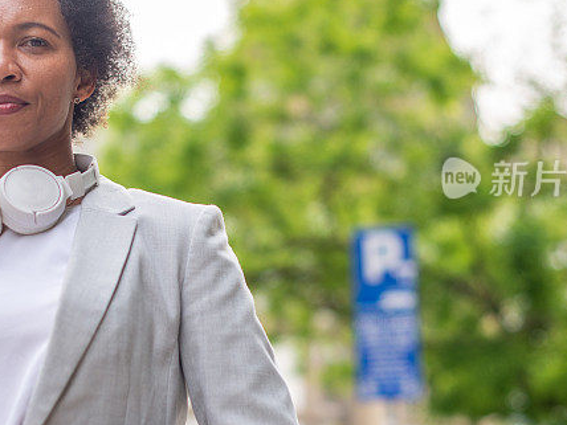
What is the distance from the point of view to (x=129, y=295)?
134 cm

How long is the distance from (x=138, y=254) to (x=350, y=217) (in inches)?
478

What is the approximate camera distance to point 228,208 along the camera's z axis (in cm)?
1351

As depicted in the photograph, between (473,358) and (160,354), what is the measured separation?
36.1ft

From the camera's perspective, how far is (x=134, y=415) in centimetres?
132

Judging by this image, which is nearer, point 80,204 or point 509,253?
point 80,204

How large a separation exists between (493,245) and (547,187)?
88cm

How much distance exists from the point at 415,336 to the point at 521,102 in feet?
11.2

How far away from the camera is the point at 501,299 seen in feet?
40.3

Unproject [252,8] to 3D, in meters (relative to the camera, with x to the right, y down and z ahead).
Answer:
(-0.41, -2.70, 15.11)

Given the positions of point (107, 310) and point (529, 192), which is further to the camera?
point (529, 192)

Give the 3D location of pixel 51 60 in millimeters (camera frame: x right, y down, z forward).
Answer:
(-294, -192, 1430)

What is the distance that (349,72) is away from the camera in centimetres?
1441

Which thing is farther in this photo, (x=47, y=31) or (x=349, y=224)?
(x=349, y=224)

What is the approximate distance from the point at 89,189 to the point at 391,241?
24.1 feet

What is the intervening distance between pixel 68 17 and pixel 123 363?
1.55 feet

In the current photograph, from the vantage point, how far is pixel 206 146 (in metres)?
14.0

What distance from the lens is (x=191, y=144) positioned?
45.3 ft

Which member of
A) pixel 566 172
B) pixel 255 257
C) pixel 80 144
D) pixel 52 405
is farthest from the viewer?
pixel 255 257

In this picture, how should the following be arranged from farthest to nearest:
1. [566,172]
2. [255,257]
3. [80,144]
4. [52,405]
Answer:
1. [255,257]
2. [566,172]
3. [80,144]
4. [52,405]

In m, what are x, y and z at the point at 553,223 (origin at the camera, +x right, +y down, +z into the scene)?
(2.60, 0.10, 11.30)

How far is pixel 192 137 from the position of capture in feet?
45.7

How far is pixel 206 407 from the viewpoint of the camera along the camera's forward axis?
4.39 ft
